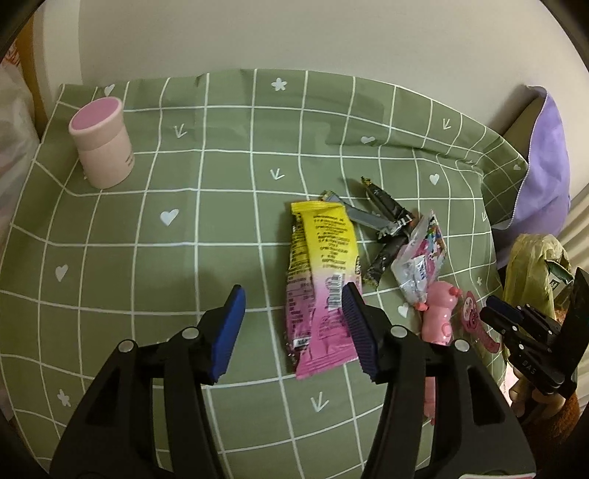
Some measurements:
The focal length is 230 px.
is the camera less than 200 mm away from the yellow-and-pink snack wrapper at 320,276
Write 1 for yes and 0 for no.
1
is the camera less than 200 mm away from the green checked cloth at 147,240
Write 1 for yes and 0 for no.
1
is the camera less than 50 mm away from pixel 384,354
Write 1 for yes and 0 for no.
0
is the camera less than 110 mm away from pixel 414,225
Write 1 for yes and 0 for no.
0
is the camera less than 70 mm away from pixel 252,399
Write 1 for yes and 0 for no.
0
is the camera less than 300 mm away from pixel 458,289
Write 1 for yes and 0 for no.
1
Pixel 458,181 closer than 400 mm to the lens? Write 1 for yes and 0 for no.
1
